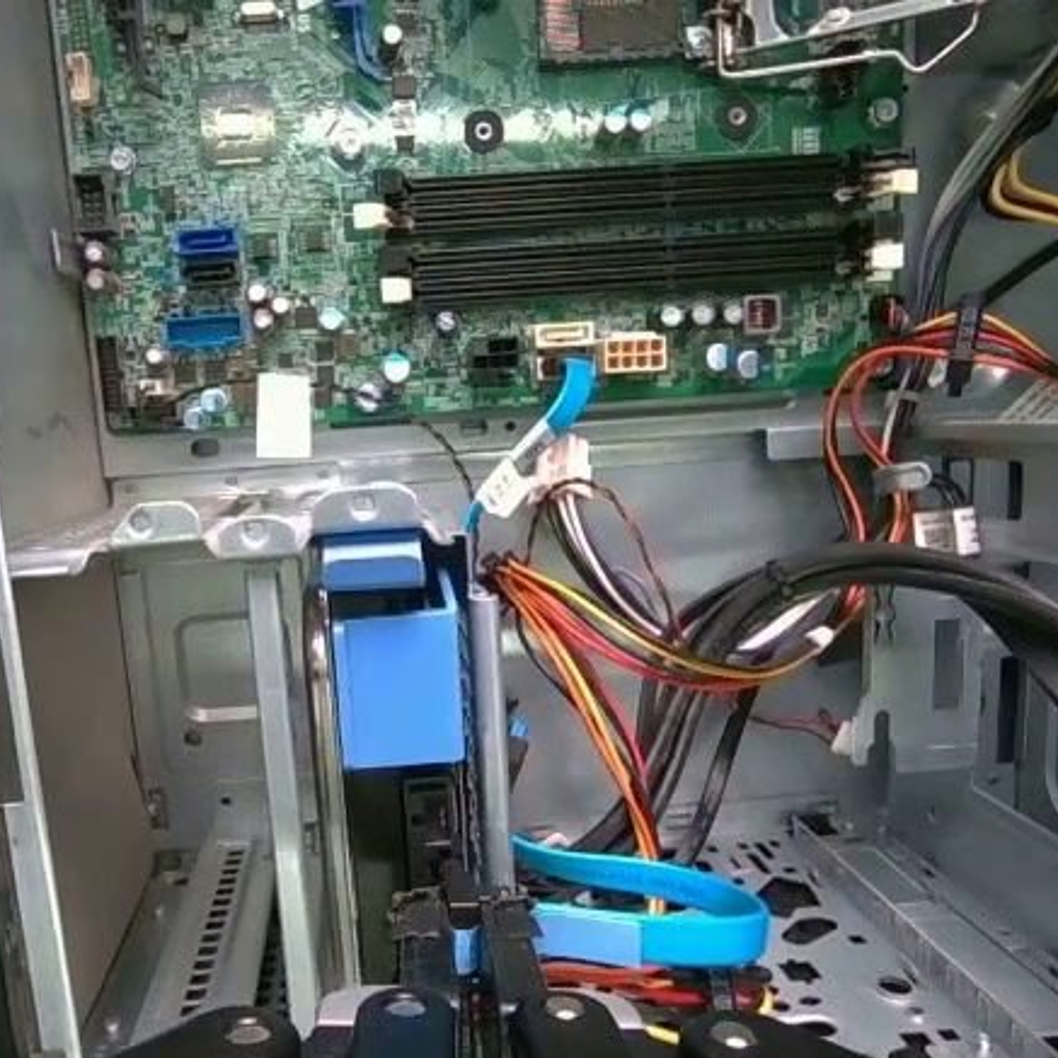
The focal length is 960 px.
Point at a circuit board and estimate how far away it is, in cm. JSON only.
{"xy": [238, 127], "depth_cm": 27.4}
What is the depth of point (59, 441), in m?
0.256
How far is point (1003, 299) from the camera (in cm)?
30.0
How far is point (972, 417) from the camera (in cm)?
26.2
